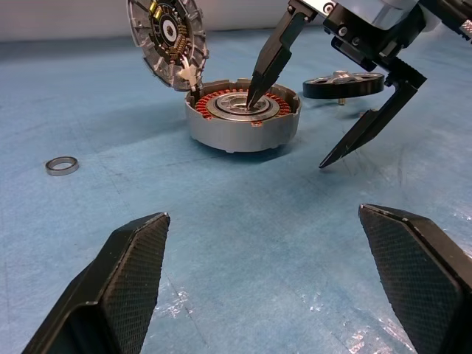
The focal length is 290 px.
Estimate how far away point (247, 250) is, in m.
0.154
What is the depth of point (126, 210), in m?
0.171
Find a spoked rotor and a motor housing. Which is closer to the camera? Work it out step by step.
Spoked rotor: at (345, 84), depth ≈ 28.5 cm
Motor housing: at (243, 119), depth ≈ 21.1 cm
Comparison: 21.1 < 28.5
Closer: motor housing
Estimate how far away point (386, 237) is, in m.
0.087
